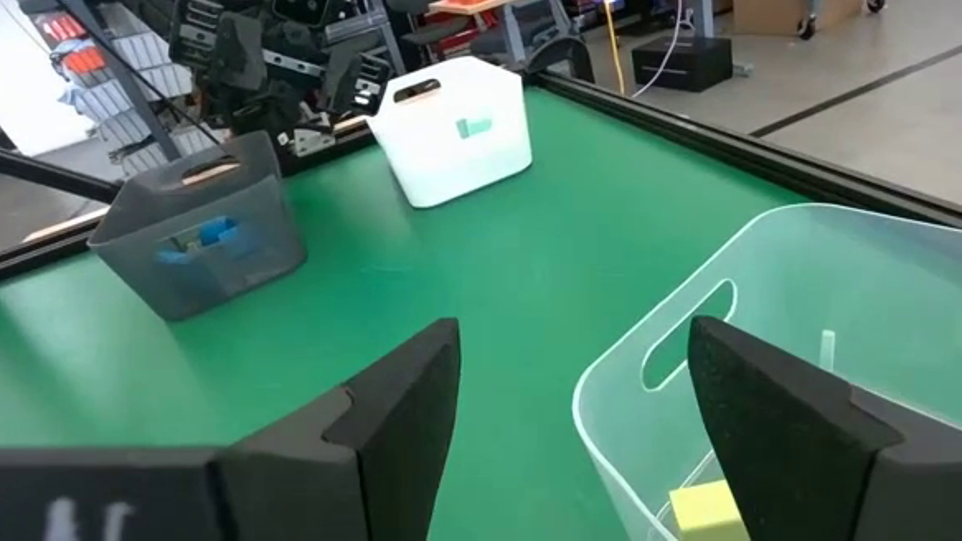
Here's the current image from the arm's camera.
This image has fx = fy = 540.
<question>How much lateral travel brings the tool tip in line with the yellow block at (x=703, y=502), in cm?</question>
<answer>right: 5.4</answer>
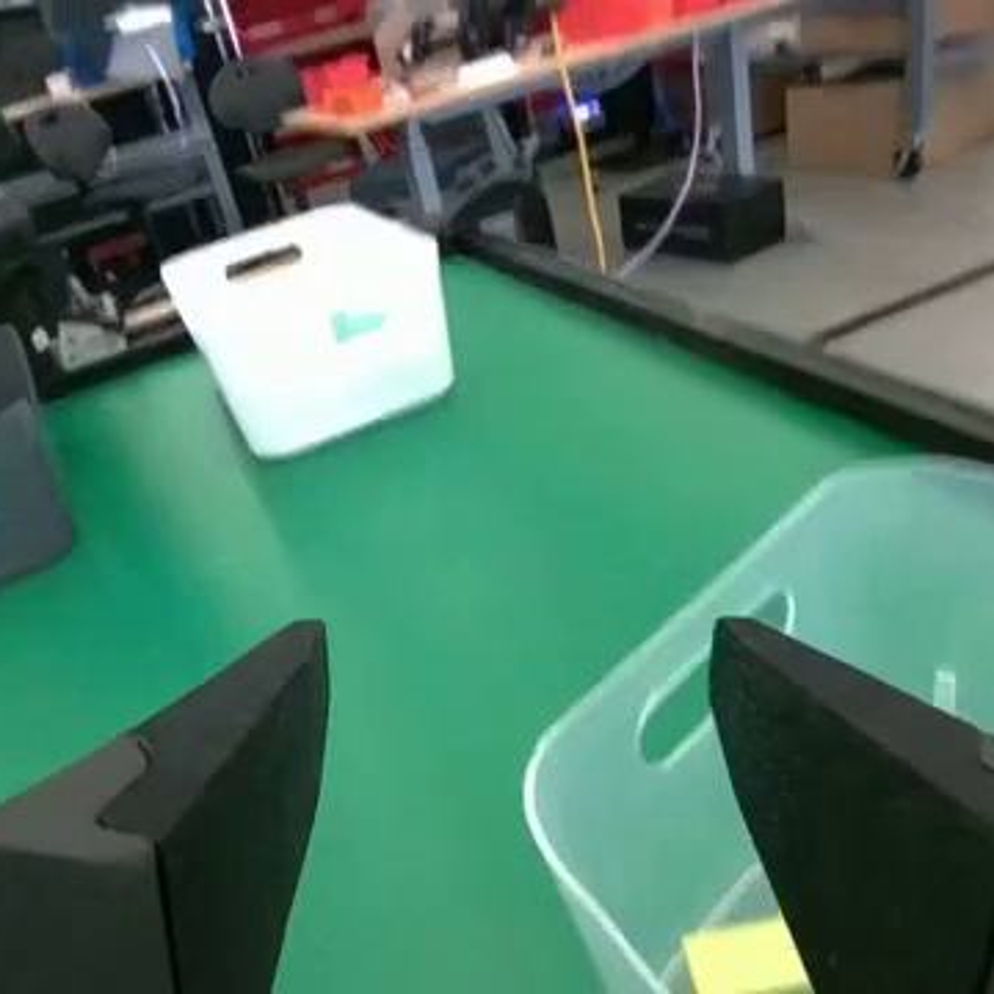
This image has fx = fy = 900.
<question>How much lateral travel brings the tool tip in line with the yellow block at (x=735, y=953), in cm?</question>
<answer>right: 5.4</answer>
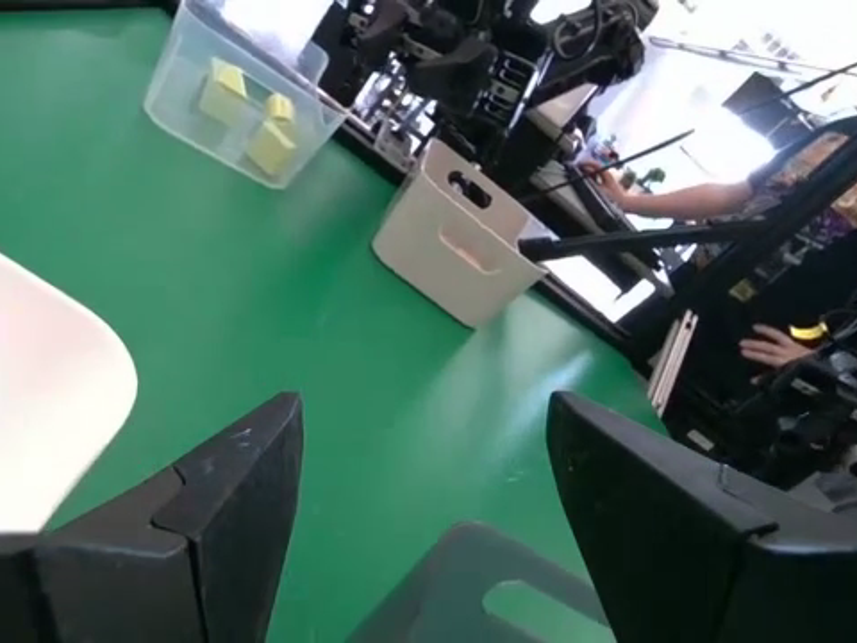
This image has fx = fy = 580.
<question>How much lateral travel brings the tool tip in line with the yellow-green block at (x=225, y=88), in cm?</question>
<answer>left: 11.5</answer>
